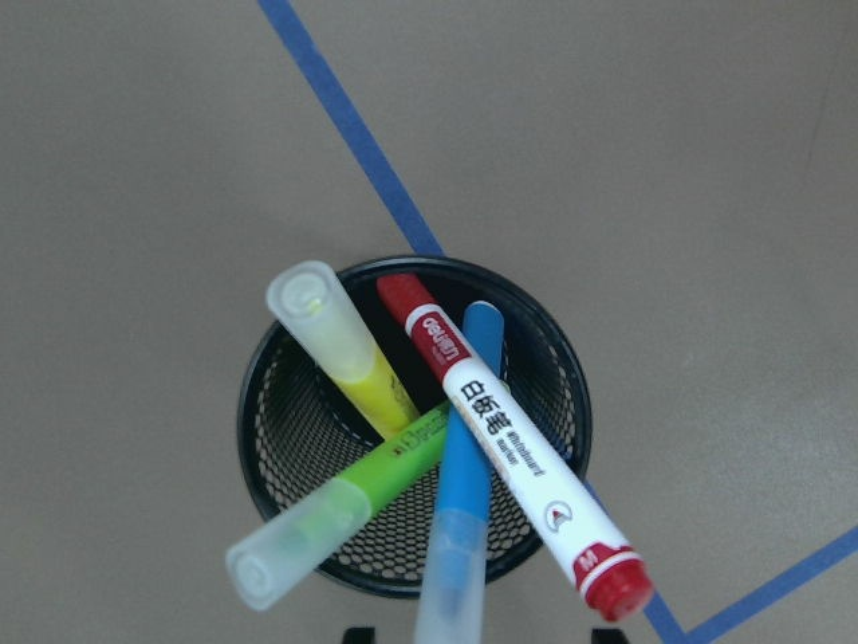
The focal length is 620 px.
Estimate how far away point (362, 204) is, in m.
0.241
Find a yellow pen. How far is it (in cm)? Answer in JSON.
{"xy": [309, 298], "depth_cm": 13.3}
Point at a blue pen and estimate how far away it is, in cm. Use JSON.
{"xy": [453, 577], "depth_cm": 14.3}
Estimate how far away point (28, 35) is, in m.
0.228
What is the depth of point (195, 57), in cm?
23.2
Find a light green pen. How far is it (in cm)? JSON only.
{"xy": [282, 553], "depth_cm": 13.8}
